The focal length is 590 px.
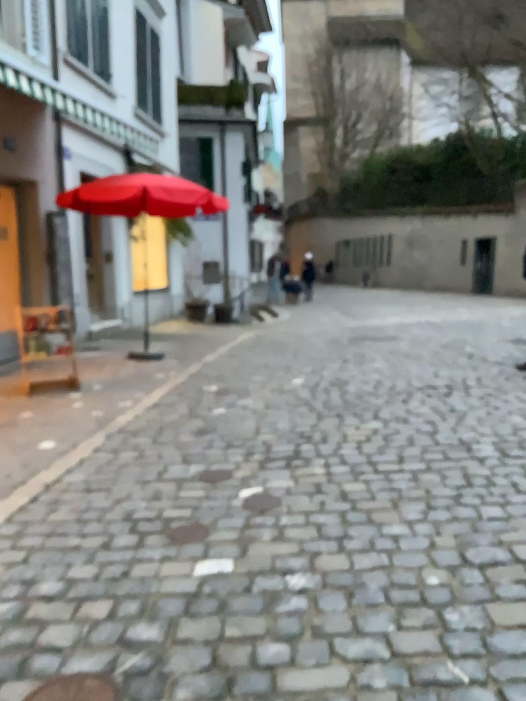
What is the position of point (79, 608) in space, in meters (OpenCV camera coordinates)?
(-0.67, 0.97, 2.17)

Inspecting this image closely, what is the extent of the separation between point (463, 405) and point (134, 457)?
251cm

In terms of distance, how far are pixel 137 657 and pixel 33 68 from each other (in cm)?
442

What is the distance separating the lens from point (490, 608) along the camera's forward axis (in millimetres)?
2033

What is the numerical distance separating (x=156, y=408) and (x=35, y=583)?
8.27 ft

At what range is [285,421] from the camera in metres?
4.41

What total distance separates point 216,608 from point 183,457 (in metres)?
1.66

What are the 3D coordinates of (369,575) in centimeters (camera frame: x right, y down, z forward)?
(42, 89, 228)

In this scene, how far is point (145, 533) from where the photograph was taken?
8.97 feet

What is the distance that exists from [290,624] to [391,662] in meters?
0.37

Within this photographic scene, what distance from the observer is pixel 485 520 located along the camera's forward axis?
2684mm

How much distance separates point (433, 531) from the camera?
2611mm

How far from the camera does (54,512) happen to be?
3.00 metres

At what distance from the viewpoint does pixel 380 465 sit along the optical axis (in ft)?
11.3

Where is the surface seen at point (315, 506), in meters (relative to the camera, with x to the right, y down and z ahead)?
(0.26, 0.82, 2.95)

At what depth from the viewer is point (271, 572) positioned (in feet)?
7.72

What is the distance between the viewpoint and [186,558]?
249 cm
